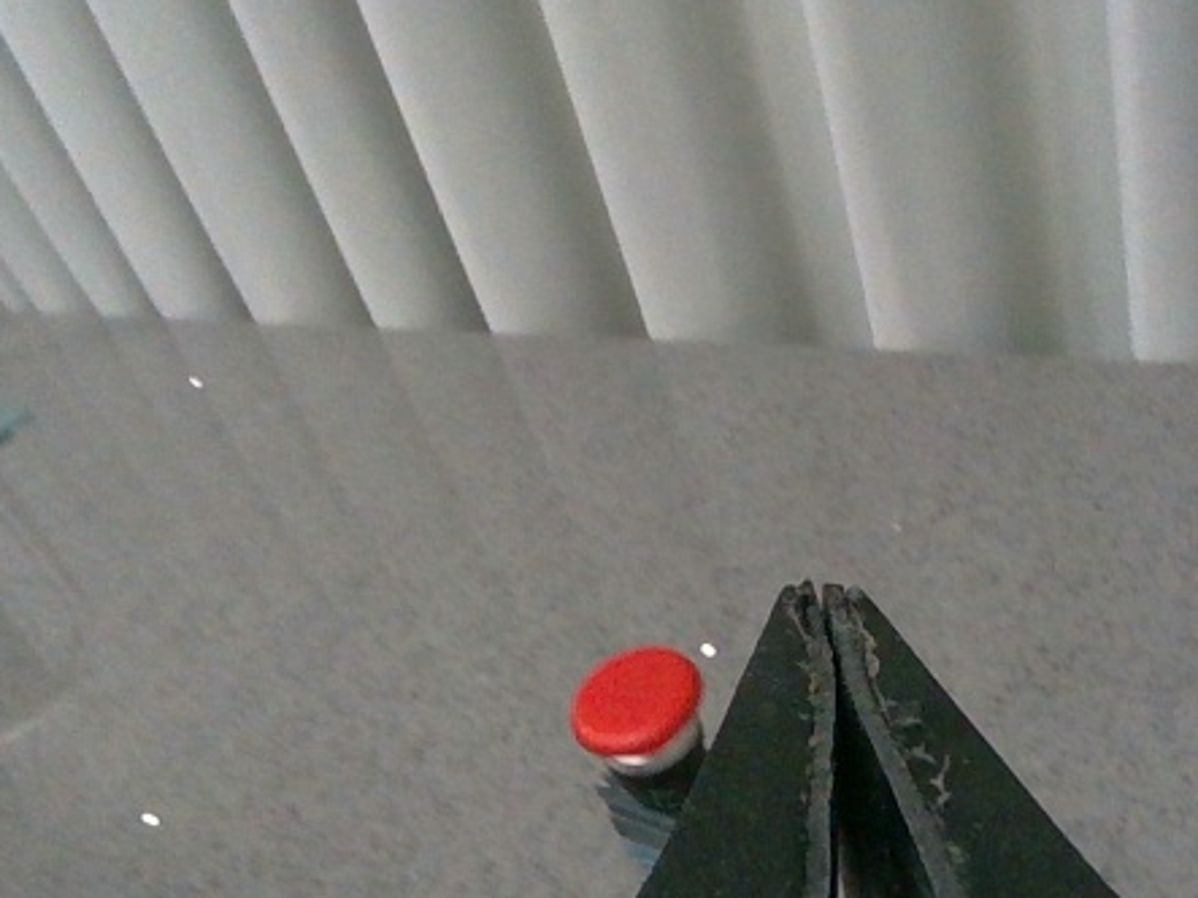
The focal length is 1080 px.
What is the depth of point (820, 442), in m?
0.534
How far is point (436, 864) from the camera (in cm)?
37.1
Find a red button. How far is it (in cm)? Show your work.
Position in the image: (631, 704)
Edges: (588, 750), (683, 654)
Size in pixels = √((683 - 588)² + (750 - 654)²) = 135 px
Physical size ≈ 3.7 cm
Distance from the camera = focal length × physical size / size in pixels = 1080 × 3.7 / 135 = 29.6 cm
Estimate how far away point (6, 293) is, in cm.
105.0
